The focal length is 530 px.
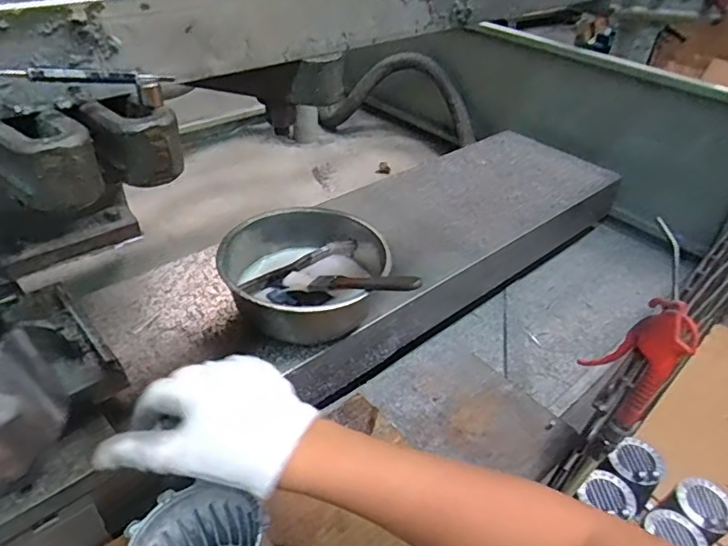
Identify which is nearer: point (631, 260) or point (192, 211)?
point (631, 260)

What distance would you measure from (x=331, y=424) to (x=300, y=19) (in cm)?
25.7

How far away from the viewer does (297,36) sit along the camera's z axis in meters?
0.281

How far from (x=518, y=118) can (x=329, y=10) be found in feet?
3.130

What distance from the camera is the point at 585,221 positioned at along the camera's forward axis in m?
1.017

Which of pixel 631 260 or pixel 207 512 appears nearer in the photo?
pixel 207 512

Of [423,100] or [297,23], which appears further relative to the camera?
[423,100]

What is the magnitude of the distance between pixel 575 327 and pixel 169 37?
715mm

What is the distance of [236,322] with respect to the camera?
0.610 m

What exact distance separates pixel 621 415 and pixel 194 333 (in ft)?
1.521

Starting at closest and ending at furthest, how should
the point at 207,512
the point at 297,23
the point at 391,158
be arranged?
the point at 297,23
the point at 207,512
the point at 391,158

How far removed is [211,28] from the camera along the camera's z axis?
0.820 ft

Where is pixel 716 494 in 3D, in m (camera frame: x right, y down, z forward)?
(0.535, 0.336, 0.811)

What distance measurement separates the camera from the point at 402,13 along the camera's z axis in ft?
1.054

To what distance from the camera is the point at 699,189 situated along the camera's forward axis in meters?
0.846

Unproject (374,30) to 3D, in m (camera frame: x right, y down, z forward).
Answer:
(0.006, -0.142, 0.312)

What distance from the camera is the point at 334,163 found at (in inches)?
47.26

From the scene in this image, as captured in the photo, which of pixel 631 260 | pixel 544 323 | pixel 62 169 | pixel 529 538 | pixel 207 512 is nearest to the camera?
pixel 62 169

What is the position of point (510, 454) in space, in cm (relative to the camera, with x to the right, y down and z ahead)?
(15.2, 18.8, 55.2)

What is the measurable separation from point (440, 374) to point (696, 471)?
82.6 centimetres

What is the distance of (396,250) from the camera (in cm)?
75.2

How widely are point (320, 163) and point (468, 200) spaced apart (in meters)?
0.446

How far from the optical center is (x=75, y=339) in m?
0.481
